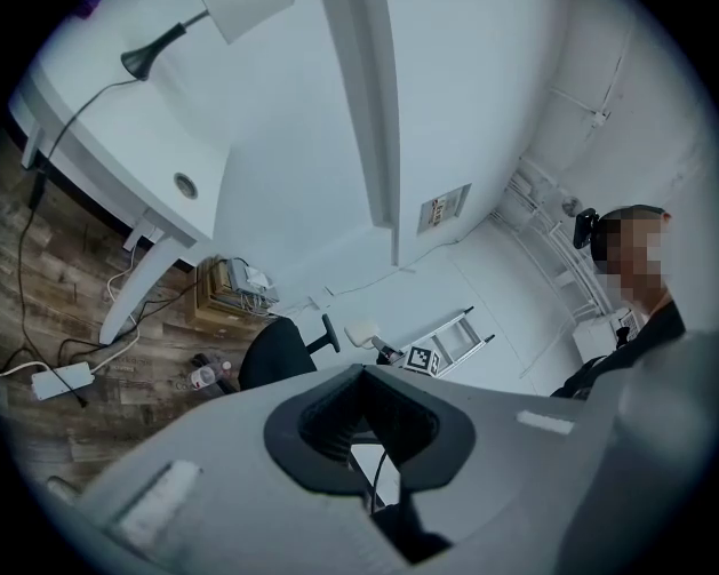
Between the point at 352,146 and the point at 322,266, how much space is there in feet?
3.070

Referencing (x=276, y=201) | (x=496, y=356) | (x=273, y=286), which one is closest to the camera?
(x=276, y=201)

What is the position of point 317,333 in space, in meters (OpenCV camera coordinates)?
(-0.446, 0.486, 1.782)

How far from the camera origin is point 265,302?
1083 mm

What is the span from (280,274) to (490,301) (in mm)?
2153

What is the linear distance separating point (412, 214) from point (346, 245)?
549 millimetres

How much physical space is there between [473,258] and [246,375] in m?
2.309

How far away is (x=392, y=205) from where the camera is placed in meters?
1.127

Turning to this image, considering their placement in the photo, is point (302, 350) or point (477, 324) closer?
point (302, 350)

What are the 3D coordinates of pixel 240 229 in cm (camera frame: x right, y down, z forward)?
(-65.8, -31.8, 81.9)

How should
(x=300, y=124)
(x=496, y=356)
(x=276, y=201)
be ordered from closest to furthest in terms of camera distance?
(x=300, y=124), (x=276, y=201), (x=496, y=356)

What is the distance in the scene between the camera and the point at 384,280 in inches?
73.44

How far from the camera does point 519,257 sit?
1.759 m

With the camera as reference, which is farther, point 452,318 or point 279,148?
point 452,318

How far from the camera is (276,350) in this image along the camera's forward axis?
0.631 m

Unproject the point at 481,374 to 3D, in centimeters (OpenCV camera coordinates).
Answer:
(124.0, 89.7, 145.7)

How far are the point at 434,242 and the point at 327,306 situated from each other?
1.356 meters

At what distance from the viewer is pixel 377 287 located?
1850mm

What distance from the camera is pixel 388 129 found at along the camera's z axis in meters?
0.642

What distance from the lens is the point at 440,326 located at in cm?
159.9

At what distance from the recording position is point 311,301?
5.649ft

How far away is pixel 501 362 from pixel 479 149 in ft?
6.518

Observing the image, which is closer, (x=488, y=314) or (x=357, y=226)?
(x=357, y=226)
